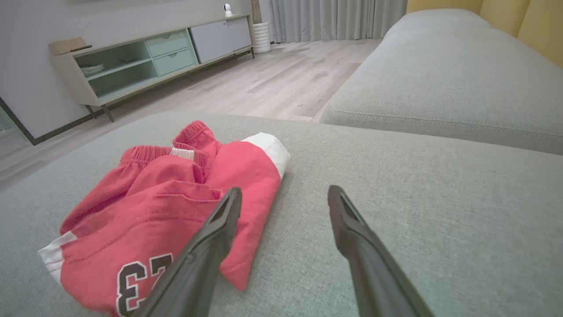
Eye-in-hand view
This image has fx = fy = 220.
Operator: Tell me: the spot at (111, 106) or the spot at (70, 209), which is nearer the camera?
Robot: the spot at (70, 209)
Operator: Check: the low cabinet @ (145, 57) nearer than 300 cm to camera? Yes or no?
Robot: yes
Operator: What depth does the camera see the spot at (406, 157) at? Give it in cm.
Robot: 24.8 cm
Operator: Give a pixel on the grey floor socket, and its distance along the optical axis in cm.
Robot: no grey floor socket in this image
